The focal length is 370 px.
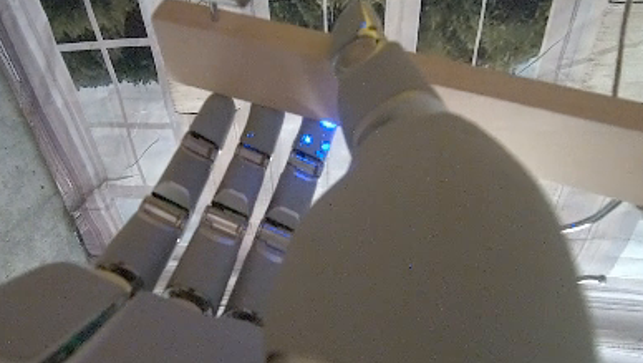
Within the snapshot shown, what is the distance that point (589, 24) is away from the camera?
501 mm

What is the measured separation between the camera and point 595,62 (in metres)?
0.518

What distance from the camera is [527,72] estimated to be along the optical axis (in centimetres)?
52.9

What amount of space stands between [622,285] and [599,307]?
53 millimetres

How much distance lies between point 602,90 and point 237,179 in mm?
556

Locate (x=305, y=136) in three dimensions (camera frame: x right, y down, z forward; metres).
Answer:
(-0.007, -0.016, 0.151)

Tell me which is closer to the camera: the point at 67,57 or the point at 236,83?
the point at 236,83

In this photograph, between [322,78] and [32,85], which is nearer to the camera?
[322,78]

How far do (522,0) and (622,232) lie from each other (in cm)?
36.5

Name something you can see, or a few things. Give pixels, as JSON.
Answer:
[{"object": "wooden hanger", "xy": [537, 108]}]

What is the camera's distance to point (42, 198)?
2.363ft

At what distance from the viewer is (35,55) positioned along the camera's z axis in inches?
22.83

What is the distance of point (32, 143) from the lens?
70.4 cm

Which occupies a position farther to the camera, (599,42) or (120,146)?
(120,146)

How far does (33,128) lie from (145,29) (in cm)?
31.3

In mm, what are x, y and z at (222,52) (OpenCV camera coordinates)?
(-38, -44, 141)

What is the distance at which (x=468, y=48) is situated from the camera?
0.522 metres

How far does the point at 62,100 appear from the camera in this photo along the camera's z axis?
616 millimetres
